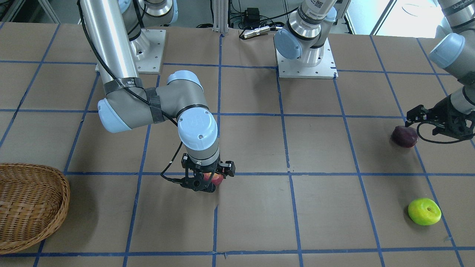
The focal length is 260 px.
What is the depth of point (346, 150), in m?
0.916
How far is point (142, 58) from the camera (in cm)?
107.3
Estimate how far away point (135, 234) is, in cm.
74.8
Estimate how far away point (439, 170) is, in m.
0.901
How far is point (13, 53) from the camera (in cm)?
106.6
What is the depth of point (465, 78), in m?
0.613
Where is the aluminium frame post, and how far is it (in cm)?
(220, 7), 108.6 cm
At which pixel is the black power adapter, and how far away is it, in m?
(252, 16), 2.229 m
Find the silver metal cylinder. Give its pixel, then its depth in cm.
(264, 30), 121.2 cm
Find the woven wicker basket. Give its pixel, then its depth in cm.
(34, 198), 76.8 cm
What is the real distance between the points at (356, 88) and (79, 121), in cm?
107.2
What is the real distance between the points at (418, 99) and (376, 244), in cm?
62.9
